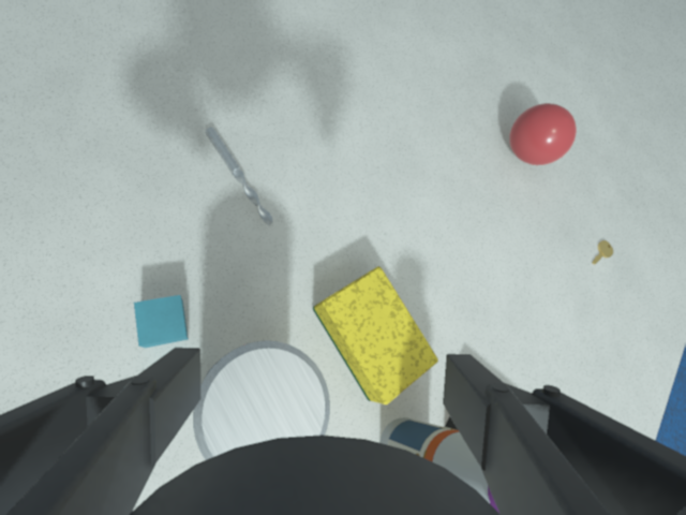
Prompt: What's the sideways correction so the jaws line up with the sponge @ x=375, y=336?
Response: The left/right displacement of the sponge @ x=375, y=336 relative to the tool tip is 0.038 m right.

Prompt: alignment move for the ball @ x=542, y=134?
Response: Depth aside, aligning with the ball @ x=542, y=134 needs a move of 0.227 m right and 0.140 m up.

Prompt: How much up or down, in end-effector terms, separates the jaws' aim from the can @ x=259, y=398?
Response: In the end effector frame, the vertical misalignment between the approach axis and the can @ x=259, y=398 is 0.028 m down.

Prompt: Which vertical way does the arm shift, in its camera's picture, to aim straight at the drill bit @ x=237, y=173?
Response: For the fingers to point right at the drill bit @ x=237, y=173, the wrist-cam view says move up.

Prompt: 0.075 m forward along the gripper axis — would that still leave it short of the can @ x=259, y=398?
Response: no

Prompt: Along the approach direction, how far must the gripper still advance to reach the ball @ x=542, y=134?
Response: Looking down the gripper's axis, the fingertips are behind the ball @ x=542, y=134 by 0.271 m.

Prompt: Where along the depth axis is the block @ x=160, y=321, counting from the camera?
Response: The camera depth at the block @ x=160, y=321 is 0.262 m.

